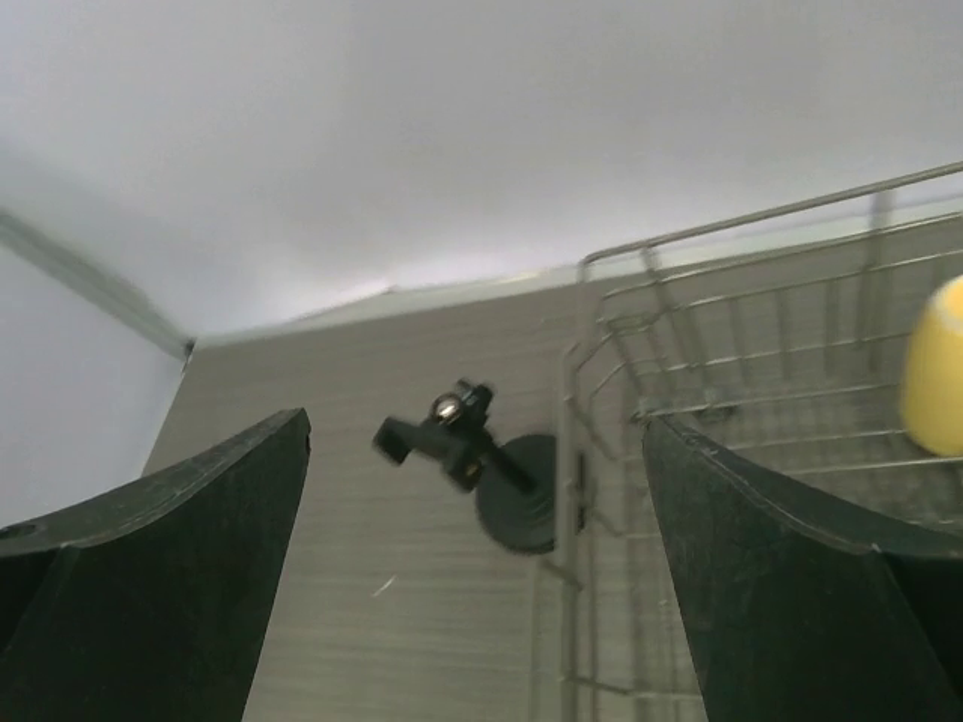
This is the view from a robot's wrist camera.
Q1. Where does the yellow cup sit laterally compared with the fingertips? In cm, please. Tell me briefly.
A1. 28.0 cm right or so.

Q2. Moving forward 6 cm along where it's aimed, does the hand stay short of the yellow cup?
A2. Yes

